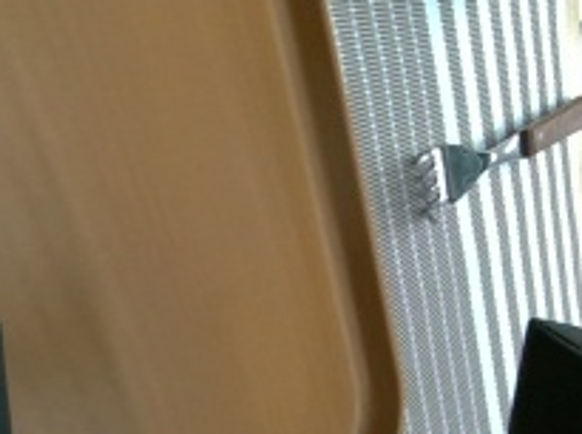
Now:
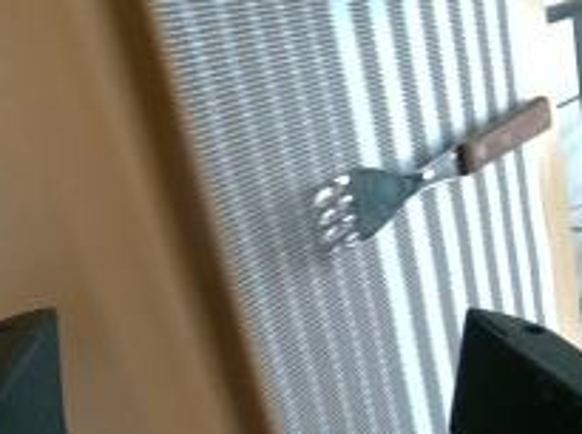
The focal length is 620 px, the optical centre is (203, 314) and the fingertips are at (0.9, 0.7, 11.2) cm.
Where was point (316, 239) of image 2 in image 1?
[413, 200]
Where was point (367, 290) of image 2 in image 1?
[449, 250]
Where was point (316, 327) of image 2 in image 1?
[412, 276]
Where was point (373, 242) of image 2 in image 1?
[454, 209]
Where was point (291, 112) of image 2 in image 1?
[397, 92]
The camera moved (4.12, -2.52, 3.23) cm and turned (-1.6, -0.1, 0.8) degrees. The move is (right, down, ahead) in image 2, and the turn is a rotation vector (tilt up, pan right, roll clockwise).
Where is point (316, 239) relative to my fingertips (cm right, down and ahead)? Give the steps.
Same point in image 1: (413, 200)
Lens distortion: small
Without the rotation = (413, 200) rotated by (1.6, 0.1, -0.8) degrees = (414, 179)
Parallax in x = 414 - 316 = 98 px
Pixels from centre = 414 - 203 = 211 px
Depth = (focal length × move right - pixels from centre × move ahead) / parallax = (620 × 4.12 - 211 × 3.23) / 98 = (2554.4 - 681.53) / 98 = 1872.87 / 98 = 19.1 cm
Right of the camera = (x - centre x) × depth / focal length = (316 - 203) × 19.1 / 620 = 3.5 cm
Down from the camera = (y - centre y) × depth / focal length = (239 - 314) × 19.1 / 620 = -2.3 cm
Offset = (right, down, depth) - fingertips = (3.5, -2.3, 19.1) - (0.9, 0.7, 11.2) = (2.6, -3.0, 7.9) cm
Would the fingertips close on that exact spot? no
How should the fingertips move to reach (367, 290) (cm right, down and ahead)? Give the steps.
Same point in image 1: (449, 250)
Lens distortion: small
Without the rotation = (449, 250) rotated by (1.6, 0.1, -0.8) degrees = (450, 229)
Parallax in x = 450 - 367 = 83 px
Pixels from centre = 450 - 203 = 247 px
Depth = (focal length × move right - pixels from centre × move ahead) / parallax = (620 × 4.12 - 247 × 3.23) / 83 = (2554.4 - 797.81) / 83 = 1756.59 / 83 = 21.2 cm
Right of the camera = (x - centre x) × depth / focal length = (367 - 203) × 21.2 / 620 = 5.6 cm
Down from the camera = (y - centre y) × depth / focal length = (290 - 314) × 21.2 / 620 = -0.8 cm
Offset = (right, down, depth) - fingertips = (5.6, -0.8, 21.2) - (0.9, 0.7, 11.2) = (4.7, -1.5, 10.0) cm
Would the fingertips close on that exact spot? no
